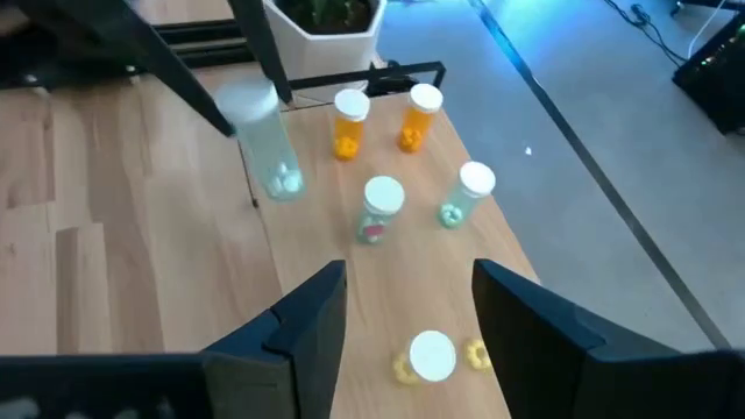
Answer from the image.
[request] If only the left half of the picture were blacked out, would the bottle at pixel (247,99) be mostly blacked out too?
[reply] yes
[request] Is the sign of range_to(the white cap at pixel (350,99)) minus range_to(the bottle at pixel (247,99)) positive or negative?
[reply] positive
[request] To move the bottle at pixel (247,99) away from the middle of the image, do I slide it left or right?
[reply] left
